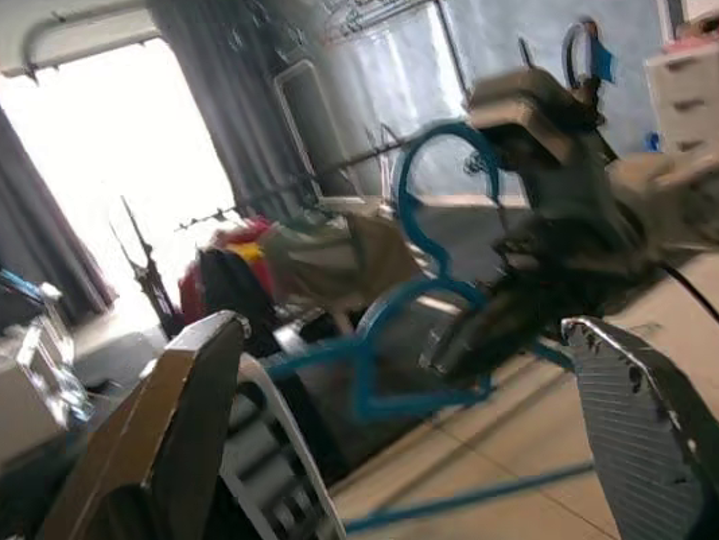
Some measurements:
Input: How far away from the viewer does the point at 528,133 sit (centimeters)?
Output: around 24.0cm
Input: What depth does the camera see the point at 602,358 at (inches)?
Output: around 3.7in
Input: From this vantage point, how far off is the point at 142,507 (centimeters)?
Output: around 6.6cm
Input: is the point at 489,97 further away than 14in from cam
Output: no
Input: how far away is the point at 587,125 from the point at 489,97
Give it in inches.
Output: around 1.9in
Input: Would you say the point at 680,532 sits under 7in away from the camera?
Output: yes
